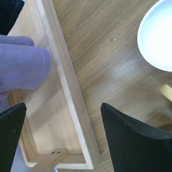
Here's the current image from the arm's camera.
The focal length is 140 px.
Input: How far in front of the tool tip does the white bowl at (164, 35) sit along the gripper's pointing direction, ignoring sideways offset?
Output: Roughly 14.9 cm ahead of the tips.
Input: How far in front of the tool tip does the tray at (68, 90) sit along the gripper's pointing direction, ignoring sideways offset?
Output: Roughly 12.1 cm ahead of the tips.
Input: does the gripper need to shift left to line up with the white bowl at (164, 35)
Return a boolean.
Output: False
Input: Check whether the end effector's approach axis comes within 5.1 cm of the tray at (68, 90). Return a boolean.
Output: False
